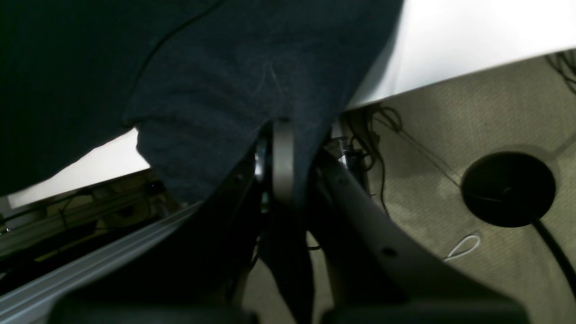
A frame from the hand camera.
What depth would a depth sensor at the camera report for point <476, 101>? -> 26.2in
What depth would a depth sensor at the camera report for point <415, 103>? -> 28.8in
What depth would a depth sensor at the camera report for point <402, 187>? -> 31.7in
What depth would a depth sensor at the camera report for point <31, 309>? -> 7.4in
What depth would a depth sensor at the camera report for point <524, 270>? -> 28.0in
